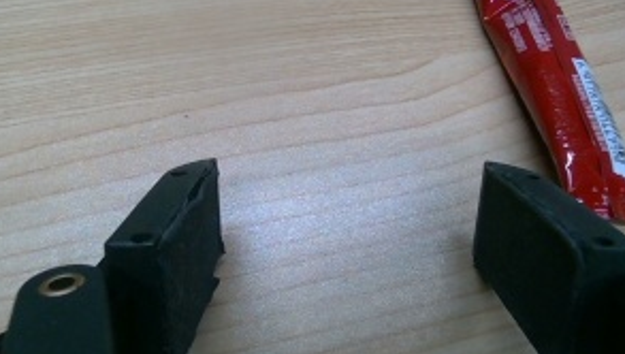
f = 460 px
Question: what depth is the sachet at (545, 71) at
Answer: 12.0 cm

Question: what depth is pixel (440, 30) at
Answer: 14.4 cm

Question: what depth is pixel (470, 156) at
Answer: 12.2 cm

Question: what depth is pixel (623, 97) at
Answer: 13.3 cm

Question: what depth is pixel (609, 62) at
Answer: 13.9 cm

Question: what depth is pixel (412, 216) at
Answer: 11.4 cm

